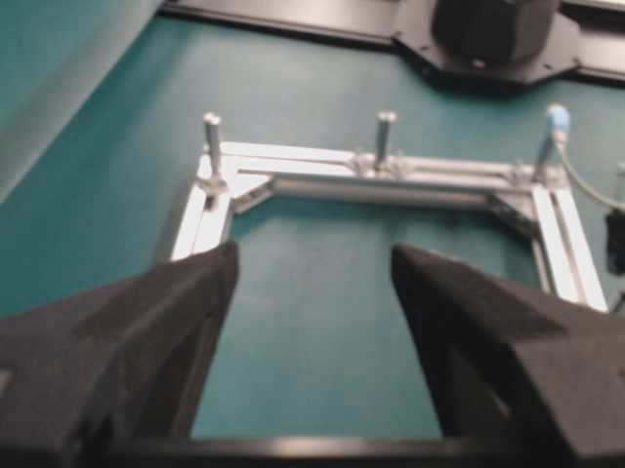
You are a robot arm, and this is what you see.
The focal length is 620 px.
| more distant of the point at column 23, row 128 / the point at column 261, row 84 | The point at column 261, row 84 |
| shallower of the point at column 452, row 212 and the point at column 414, row 83 | The point at column 452, row 212 |
| the point at column 220, row 221 z distance from camera | 18.8 inches |
| camera-nearest of the point at column 49, row 348 and the point at column 570, row 19 | The point at column 49, row 348 |
| Euclidean distance the point at column 23, row 128 to the point at column 570, row 19 | 25.4 inches |
